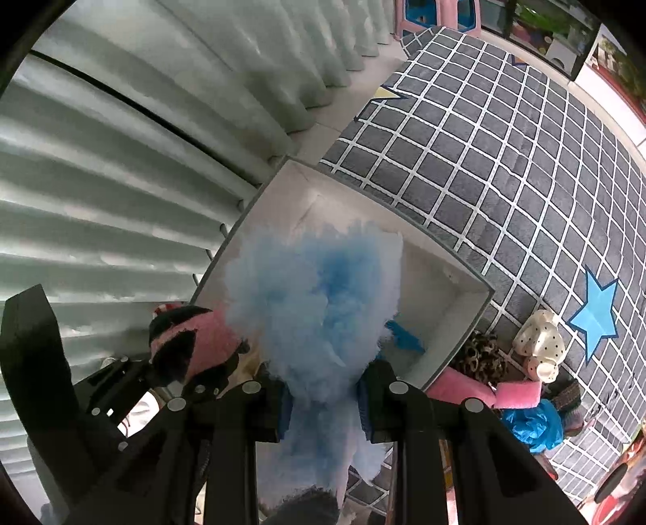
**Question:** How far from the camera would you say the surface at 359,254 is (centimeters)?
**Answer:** about 9.2 cm

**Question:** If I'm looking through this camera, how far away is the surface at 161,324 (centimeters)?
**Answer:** about 13.6 cm

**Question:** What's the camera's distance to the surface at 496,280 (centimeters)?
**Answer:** about 23.2 cm

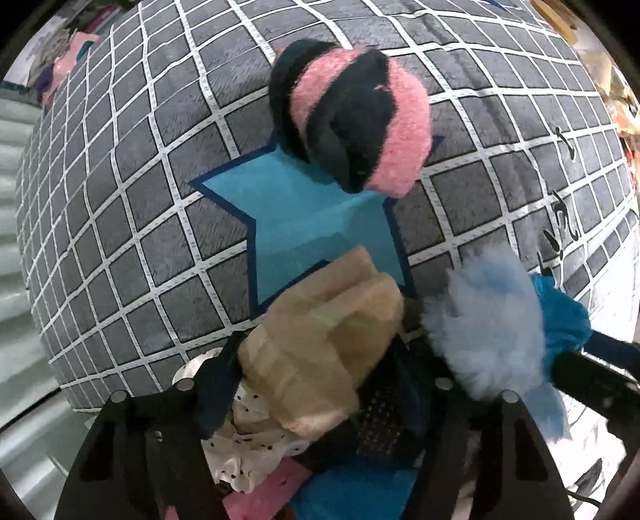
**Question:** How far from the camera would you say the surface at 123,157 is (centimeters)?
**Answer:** about 10.5 cm

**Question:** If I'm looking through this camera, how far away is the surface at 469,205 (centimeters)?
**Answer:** about 9.2 cm

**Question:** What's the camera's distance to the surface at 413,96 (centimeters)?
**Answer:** about 5.8 cm

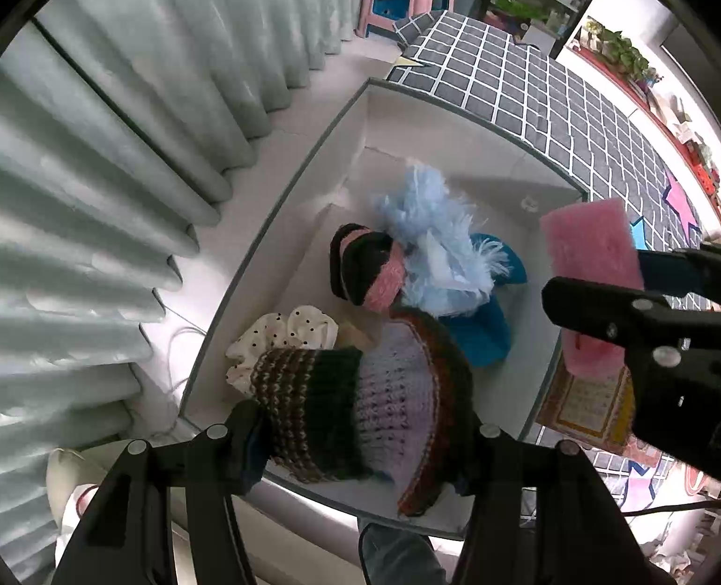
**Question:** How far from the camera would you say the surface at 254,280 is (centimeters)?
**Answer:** about 17.8 cm

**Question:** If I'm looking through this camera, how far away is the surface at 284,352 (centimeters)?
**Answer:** about 9.6 cm

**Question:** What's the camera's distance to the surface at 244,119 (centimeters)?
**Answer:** about 76.2 cm

